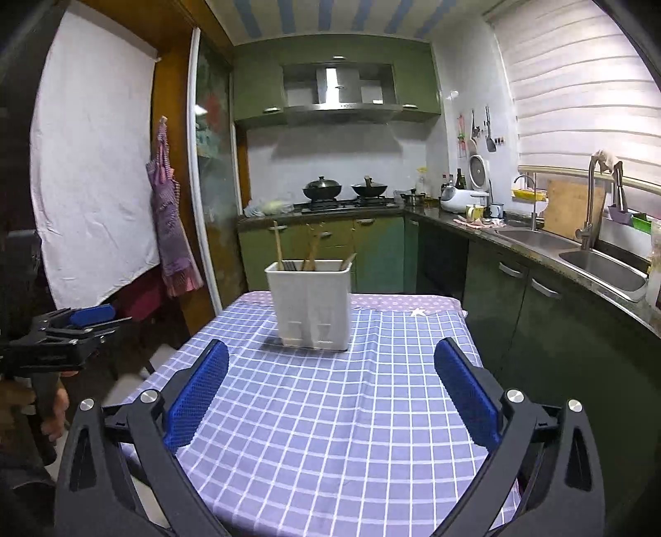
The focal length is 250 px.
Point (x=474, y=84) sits 1.3 m from the camera.
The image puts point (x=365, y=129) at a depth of 2.1 m.
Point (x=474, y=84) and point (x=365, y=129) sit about 1.1 m from each other.
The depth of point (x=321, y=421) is 0.3 m.
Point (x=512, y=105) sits 1.1 m from the camera.
